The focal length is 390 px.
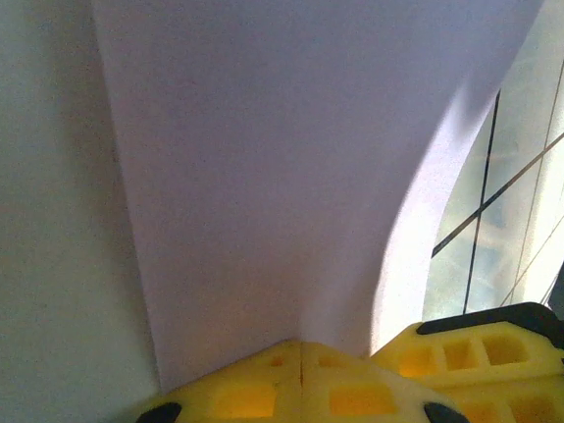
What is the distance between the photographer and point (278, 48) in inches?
2.65

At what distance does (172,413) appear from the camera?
6.1 centimetres

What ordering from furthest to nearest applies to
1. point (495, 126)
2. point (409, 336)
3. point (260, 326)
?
1. point (495, 126)
2. point (409, 336)
3. point (260, 326)

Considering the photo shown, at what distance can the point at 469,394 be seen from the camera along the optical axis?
9.3cm

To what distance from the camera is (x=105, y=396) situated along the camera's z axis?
0.060 meters

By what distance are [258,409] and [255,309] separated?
0.019m

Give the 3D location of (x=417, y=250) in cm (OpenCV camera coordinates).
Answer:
(4.7, 1.4, 13.2)

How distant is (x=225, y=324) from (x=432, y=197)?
0.086 m

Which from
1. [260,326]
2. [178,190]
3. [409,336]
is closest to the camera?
[178,190]

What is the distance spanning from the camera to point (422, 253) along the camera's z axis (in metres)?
0.136

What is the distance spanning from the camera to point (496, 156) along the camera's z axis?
168mm

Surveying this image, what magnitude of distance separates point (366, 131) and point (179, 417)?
0.071m

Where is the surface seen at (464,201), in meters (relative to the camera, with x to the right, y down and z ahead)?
(0.073, -0.004, 0.153)

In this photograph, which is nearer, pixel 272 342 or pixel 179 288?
pixel 179 288

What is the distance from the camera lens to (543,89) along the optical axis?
0.645 feet

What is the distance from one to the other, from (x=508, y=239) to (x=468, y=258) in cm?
6.9

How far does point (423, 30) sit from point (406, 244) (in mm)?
63

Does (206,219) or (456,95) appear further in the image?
(456,95)

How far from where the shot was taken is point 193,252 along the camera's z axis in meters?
0.065

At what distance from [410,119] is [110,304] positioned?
87 mm

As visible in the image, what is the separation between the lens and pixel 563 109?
0.791 feet

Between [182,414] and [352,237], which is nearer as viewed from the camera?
[182,414]

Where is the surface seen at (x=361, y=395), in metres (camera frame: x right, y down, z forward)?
(0.015, 0.034, 0.071)
